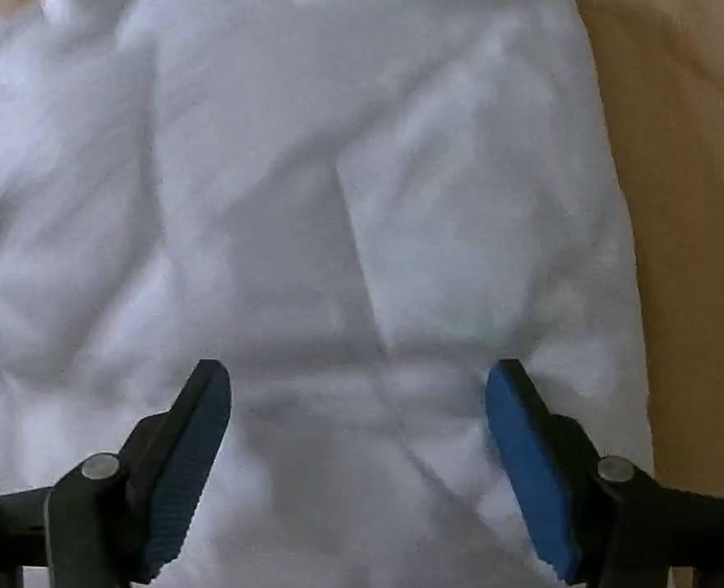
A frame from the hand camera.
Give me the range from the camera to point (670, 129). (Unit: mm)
I'd say 175mm.
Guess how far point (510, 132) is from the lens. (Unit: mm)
It's 152mm away.
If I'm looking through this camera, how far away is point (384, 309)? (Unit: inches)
Close to 6.1in.
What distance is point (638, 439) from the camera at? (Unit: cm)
I'd estimate 12.6cm.
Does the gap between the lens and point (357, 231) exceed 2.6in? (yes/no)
Yes
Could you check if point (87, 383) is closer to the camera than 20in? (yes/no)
Yes
